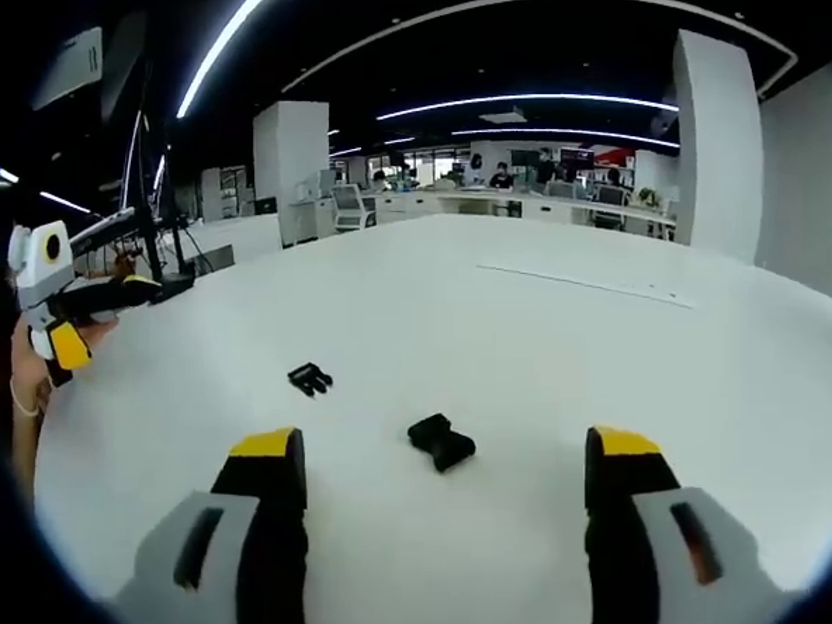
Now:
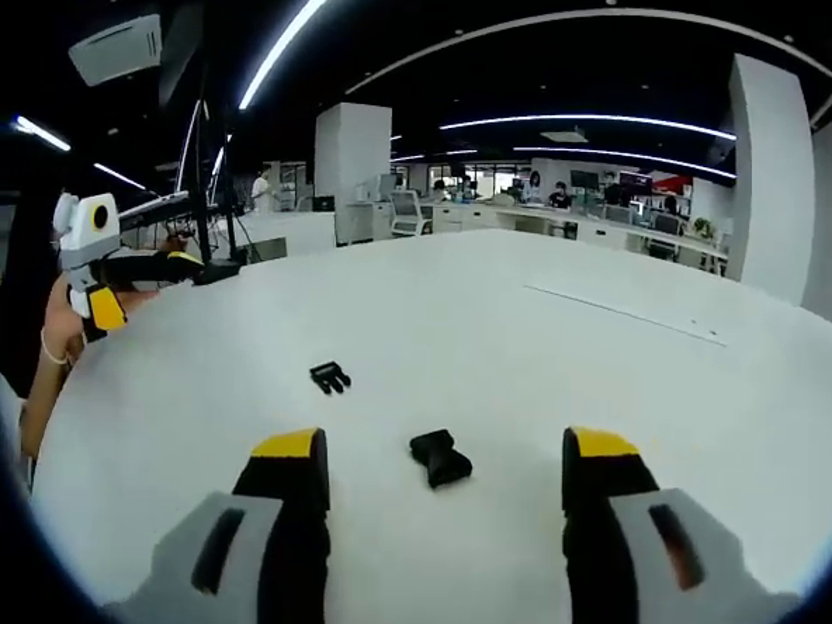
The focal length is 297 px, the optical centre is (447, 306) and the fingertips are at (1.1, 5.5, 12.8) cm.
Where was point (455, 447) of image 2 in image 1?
[452, 429]
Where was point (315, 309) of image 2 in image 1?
[279, 313]
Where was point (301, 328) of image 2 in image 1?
[267, 334]
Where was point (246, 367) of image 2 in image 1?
[219, 382]
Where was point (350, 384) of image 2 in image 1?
[332, 382]
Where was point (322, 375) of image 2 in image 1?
[301, 378]
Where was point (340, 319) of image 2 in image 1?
[307, 319]
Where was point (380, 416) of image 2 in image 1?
[369, 410]
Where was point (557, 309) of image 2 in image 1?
[522, 287]
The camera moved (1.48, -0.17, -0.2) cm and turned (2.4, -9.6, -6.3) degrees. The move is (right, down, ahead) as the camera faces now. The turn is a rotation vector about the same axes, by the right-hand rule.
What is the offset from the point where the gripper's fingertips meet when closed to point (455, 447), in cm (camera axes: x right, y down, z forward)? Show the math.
In image 1: (452, 429)
Lens distortion: small
Without the rotation = (452, 429) rotated by (-2.4, 9.6, 6.3) degrees = (488, 448)
Parallax in x = 488 - 455 = 33 px
Pixels from centre = 488 - 447 = 41 px
Depth = (focal length * move right - pixels from centre * move ahead) / parallax = (297 * 1.48 - 41 * (-0.2)) / 33 = (439.56 - (-8.2)) / 33 = 447.76 / 33 = 13.6 cm
Right of the camera ~ 0.4 cm
Down from the camera ~ 7.1 cm
From the fingertips = (right, down, depth) - fingertips = (0.4, 7.1, 13.6) - (1.1, 5.5, 12.8) = (-0.7, 1.6, 0.8) cm
Between the fingers? maybe
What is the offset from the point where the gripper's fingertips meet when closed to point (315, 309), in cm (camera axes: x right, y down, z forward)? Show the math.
In image 1: (279, 313)
Lens distortion: too large to triangulate
Depth by eye ~ 29.9 cm
Right of the camera ~ -14.3 cm
Down from the camera ~ 0.4 cm
From the fingertips = (right, down, depth) - fingertips = (-14.3, 0.4, 29.9) - (1.1, 5.5, 12.8) = (-15.4, -5.1, 17.1) cm
Between the fingers? no
